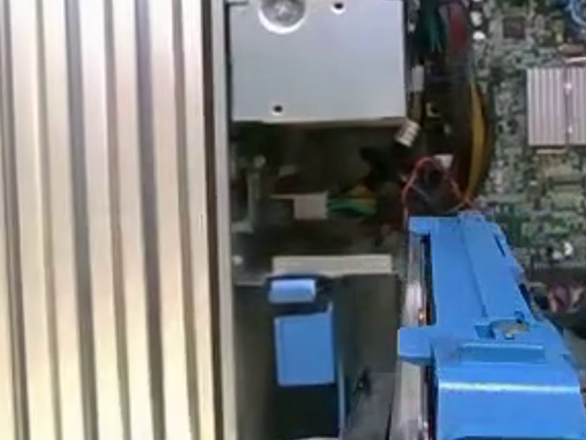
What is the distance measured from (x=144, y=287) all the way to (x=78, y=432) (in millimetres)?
91

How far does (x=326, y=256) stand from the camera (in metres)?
0.305

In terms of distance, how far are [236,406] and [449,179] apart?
0.138 meters

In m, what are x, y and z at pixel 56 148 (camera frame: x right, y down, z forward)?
(-0.133, -0.042, 0.477)

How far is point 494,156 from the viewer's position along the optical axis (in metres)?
0.424

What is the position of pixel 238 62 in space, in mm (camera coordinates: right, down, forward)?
(-19, -57, 292)

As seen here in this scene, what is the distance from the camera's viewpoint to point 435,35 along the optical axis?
0.390 meters

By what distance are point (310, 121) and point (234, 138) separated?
33 mm

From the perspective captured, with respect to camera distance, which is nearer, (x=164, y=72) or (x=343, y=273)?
(x=343, y=273)

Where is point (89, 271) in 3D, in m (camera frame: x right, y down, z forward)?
(-0.114, 0.028, 0.481)

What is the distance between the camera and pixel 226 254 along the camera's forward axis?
1.000ft

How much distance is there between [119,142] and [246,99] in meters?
0.193

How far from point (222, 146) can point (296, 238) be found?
6.1 cm

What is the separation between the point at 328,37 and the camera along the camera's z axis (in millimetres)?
287

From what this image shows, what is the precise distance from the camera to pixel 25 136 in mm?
479

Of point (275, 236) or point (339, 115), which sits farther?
point (275, 236)

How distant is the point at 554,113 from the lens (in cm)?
41.2

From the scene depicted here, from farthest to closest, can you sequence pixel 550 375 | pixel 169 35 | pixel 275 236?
pixel 169 35 > pixel 275 236 > pixel 550 375

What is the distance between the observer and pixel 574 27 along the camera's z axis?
0.411 meters

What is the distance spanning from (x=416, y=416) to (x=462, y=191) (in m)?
0.275

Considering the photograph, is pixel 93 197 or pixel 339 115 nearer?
pixel 339 115

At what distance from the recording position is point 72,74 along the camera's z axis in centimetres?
47.0

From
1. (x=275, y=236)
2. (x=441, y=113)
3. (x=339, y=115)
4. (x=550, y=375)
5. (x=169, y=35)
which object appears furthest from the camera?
(x=169, y=35)
